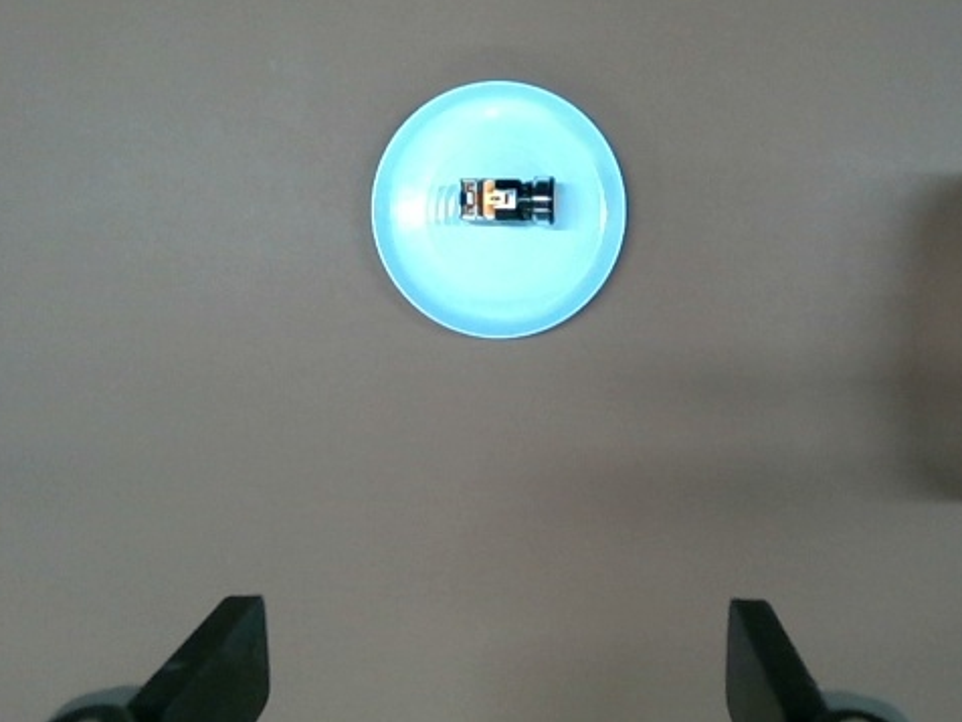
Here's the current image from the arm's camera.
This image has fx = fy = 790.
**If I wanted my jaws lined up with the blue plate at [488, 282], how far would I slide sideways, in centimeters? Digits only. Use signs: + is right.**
-3.4

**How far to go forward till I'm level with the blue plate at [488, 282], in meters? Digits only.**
0.432

